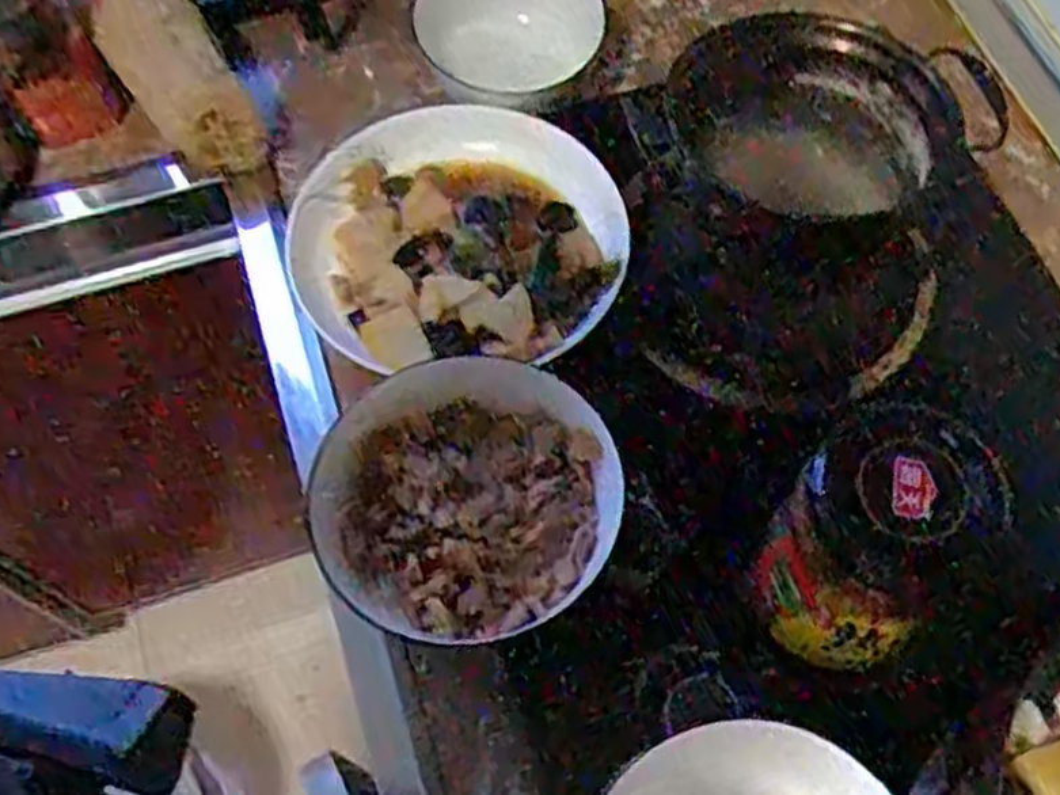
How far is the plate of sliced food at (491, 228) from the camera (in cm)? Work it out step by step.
Opposite edges: (285, 239), (631, 239)
Actual size ≈ 21.9 cm
Size in pixels = 631 - 285 = 346 px
Focal length ≈ 1020 px
Distance from the camera = focal length × actual size / size in pixels = 1020 × 21.9 / 346 = 64.6 cm
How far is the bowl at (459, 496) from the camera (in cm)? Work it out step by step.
Opposite edges: (305, 494), (625, 494)
Actual size ≈ 16.4 cm
Size in pixels = 625 - 305 = 320 px
Distance from the camera = focal length × actual size / size in pixels = 1020 × 16.4 / 320 = 52.3 cm
